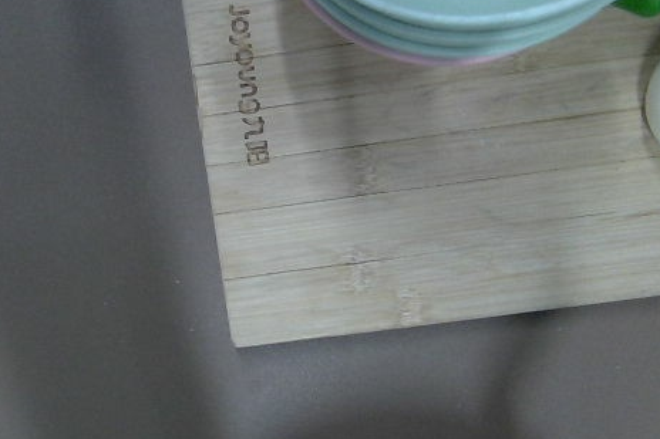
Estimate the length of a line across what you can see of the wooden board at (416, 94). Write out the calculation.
Real span ≈ 20.1 cm
Endpoints: (199, 121), (654, 66)
Span in the image = √((654 − 199)² + (121 − 66)²) = 458 px
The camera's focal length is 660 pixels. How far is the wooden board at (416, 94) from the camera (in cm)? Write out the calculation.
Depth = focal length × real span ÷ span in the image = 660 × 20.1 ÷ 458 = 29.0 cm
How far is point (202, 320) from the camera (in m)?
0.32
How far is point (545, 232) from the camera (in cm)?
29.6
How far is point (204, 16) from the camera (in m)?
0.29
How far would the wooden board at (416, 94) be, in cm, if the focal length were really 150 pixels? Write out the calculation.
Depth = focal length × real span ÷ span in the image = 150 × 20.1 ÷ 458 = 6.6 cm
